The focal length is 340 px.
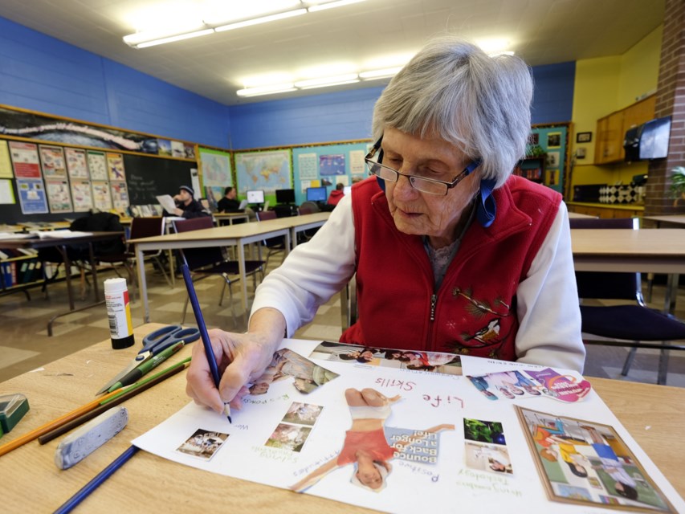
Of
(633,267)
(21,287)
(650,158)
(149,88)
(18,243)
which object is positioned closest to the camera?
(633,267)

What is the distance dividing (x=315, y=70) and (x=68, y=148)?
386cm

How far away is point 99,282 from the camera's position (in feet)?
14.8

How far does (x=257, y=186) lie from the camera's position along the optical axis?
8.10m

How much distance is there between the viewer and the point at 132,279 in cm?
399

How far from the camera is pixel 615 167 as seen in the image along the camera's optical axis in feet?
19.3

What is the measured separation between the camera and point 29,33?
4.21 meters

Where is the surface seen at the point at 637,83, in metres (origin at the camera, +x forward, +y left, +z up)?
(5.09, -4.40, 2.58)

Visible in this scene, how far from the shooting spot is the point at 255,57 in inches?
210

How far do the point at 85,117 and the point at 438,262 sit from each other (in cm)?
584

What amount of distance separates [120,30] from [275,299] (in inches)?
209

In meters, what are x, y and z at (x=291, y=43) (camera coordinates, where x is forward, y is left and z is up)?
(4.89, 0.72, 3.02)

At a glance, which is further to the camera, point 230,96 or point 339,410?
point 230,96

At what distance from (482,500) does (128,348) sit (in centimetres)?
70

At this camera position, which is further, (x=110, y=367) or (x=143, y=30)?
(x=143, y=30)

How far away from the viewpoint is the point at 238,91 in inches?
255

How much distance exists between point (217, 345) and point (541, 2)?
17.3 feet

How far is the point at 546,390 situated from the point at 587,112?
7.27m

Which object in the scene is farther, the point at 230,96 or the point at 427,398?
the point at 230,96

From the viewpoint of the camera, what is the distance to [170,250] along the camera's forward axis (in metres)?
3.81

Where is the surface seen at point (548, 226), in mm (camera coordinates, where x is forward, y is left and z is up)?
(738, -444, 67)

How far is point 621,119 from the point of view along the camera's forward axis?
16.7ft

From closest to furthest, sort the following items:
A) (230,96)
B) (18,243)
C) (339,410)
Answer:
1. (339,410)
2. (18,243)
3. (230,96)
